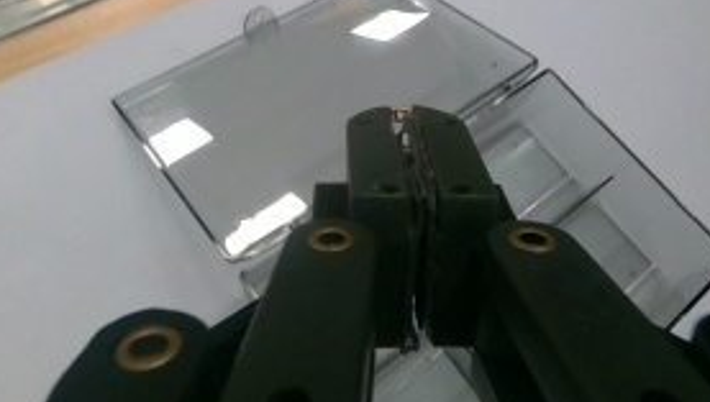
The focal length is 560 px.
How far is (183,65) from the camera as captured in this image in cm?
29.8

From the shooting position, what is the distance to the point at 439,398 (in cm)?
25.1

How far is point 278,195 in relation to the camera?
0.899 feet

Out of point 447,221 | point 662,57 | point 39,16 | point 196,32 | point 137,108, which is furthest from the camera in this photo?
point 39,16

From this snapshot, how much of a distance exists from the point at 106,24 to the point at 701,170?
0.354m

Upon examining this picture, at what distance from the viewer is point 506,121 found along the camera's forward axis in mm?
301

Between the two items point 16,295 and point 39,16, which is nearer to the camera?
point 16,295

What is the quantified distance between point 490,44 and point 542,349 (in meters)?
0.261

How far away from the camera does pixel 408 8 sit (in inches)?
12.99

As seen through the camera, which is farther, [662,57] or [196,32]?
[662,57]

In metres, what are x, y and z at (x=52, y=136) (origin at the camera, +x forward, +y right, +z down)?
(0.276, -0.150, -0.032)

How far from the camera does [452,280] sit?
0.088 metres

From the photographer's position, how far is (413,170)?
98 mm

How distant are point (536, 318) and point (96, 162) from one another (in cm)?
25.9

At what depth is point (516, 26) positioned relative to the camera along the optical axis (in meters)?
0.345

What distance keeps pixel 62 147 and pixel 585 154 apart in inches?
10.42

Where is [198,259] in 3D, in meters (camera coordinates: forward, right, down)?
(0.262, -0.073, 0.027)

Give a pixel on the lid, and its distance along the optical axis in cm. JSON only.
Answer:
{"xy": [321, 98], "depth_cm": 30.1}
